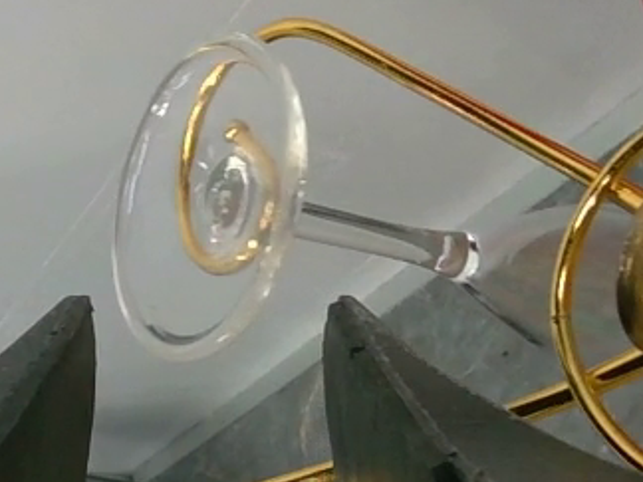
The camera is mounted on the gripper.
Which object lies further away from the lens, the spot at [278, 223] or the spot at [344, 377]?
Ranking the spot at [278, 223] and the spot at [344, 377] by depth, the farther comes out as the spot at [278, 223].

Estimate the distance between the camera and the spot at [66, 177].
The camera sees the spot at [66, 177] at a depth of 0.50 m.

Need depth of the spot at [395, 481] from the camera.
The spot at [395, 481] sits 0.09 m from the camera.

0.046 m — is the spot at [58, 385] closer than that to the camera? Answer yes or no.
no

How far does the spot at [258, 68] lie from the point of view of this shot?
The spot at [258, 68] has a depth from the camera of 0.18 m.

